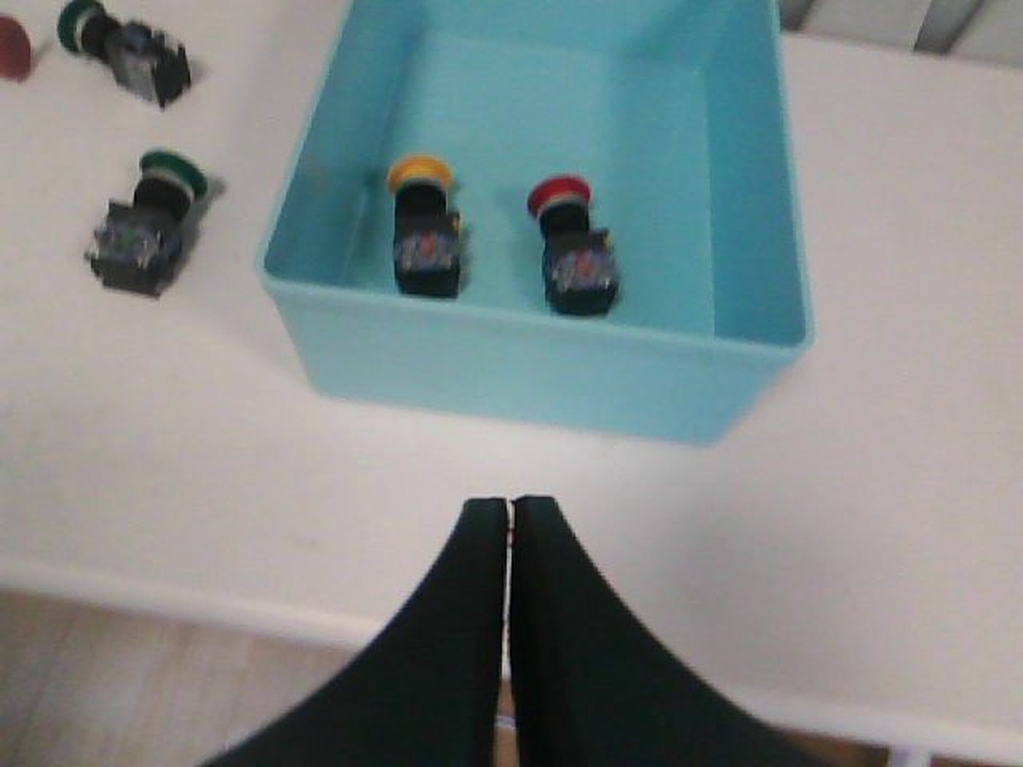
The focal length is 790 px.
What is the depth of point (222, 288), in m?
0.44
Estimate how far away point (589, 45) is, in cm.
55.9
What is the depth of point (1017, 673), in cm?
36.5
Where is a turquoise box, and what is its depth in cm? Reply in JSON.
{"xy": [651, 99], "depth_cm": 54.8}
